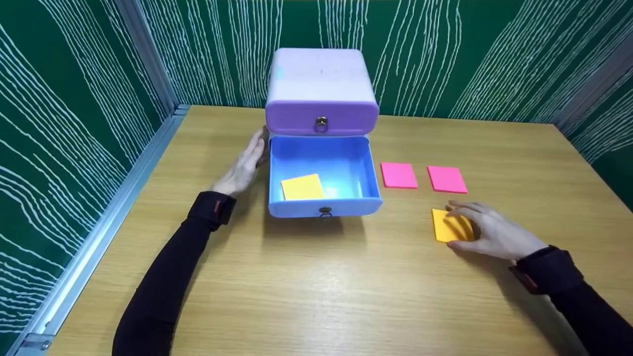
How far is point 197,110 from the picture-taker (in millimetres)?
779

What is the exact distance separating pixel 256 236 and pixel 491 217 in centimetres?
43.3

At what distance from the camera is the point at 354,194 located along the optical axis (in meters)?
0.507

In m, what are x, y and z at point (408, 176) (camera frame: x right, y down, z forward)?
(0.252, -0.009, 0.630)

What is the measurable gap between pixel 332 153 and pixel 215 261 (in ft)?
1.037

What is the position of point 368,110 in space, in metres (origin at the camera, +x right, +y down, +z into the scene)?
(0.111, -0.121, 0.453)

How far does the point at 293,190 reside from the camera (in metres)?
0.506

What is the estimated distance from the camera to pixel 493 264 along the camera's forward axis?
492 mm

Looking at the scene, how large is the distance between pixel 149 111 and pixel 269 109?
0.509 metres

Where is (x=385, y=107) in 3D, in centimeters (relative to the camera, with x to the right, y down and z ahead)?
(25.2, -22.5, 81.2)

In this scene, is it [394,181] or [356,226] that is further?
[394,181]

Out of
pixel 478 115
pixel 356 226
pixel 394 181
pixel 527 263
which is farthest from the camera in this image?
pixel 478 115

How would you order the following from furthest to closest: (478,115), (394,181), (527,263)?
(478,115)
(394,181)
(527,263)

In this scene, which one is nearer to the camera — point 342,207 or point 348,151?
point 342,207

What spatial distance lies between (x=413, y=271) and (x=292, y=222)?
248 mm

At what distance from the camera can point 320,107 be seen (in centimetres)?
45.5

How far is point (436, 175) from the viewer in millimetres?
635

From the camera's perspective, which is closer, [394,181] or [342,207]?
[342,207]

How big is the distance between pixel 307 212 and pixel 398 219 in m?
0.217

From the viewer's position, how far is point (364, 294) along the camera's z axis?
454 mm

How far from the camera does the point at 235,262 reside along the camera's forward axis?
48.8cm

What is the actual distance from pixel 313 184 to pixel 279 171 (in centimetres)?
7.4

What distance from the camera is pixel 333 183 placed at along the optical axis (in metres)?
0.521
